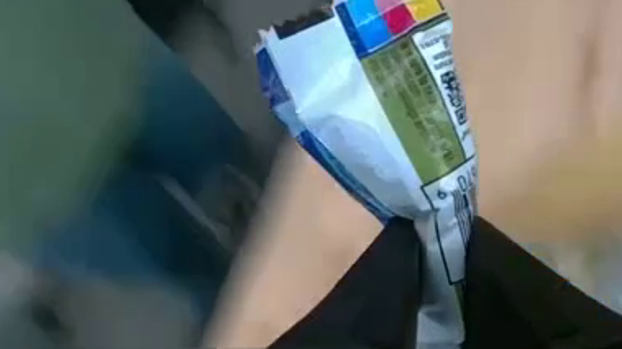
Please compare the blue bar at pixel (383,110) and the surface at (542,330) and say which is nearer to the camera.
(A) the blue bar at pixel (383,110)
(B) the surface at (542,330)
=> B
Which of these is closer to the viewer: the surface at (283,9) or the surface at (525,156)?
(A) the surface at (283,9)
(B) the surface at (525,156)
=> B
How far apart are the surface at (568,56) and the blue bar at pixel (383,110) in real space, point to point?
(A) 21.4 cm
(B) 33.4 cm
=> B
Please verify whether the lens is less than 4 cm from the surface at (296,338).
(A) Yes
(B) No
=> B
